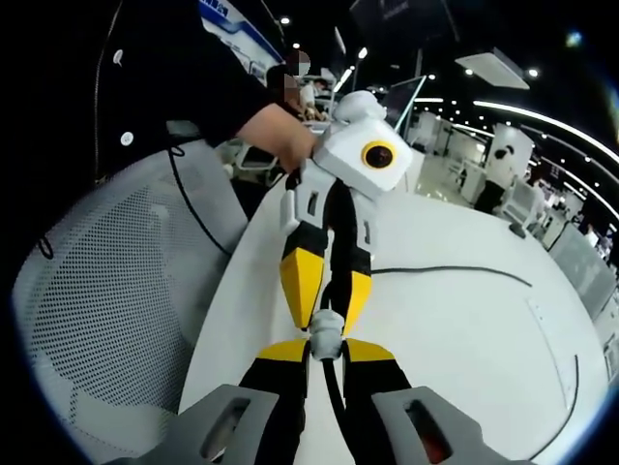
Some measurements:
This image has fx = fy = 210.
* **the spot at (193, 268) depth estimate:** 220 millimetres
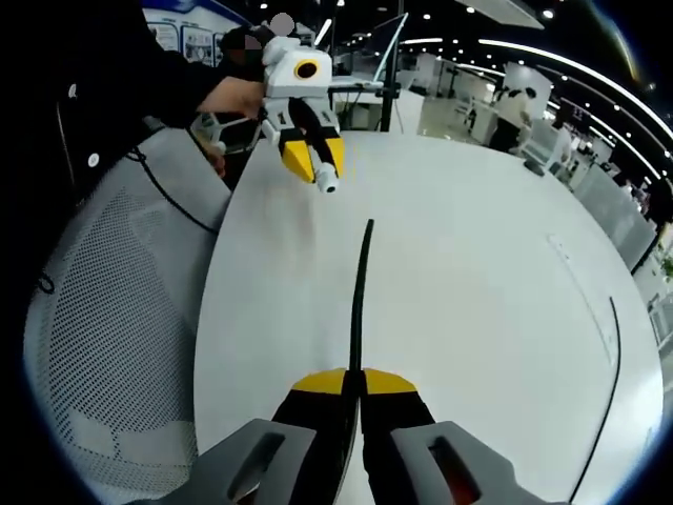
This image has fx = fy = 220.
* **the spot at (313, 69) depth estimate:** 181 millimetres
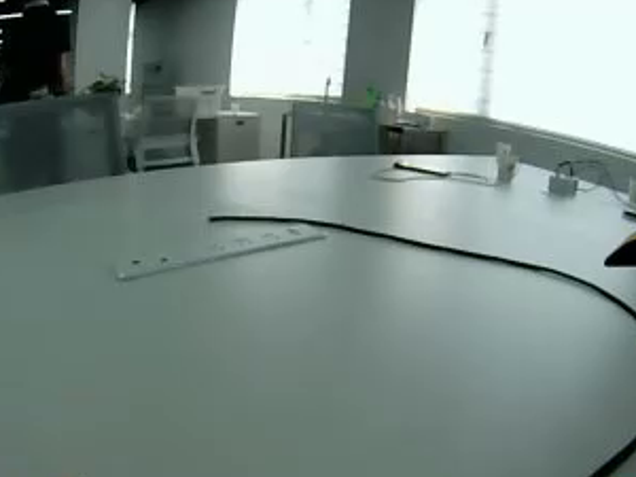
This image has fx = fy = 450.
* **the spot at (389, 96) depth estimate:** 3106 millimetres
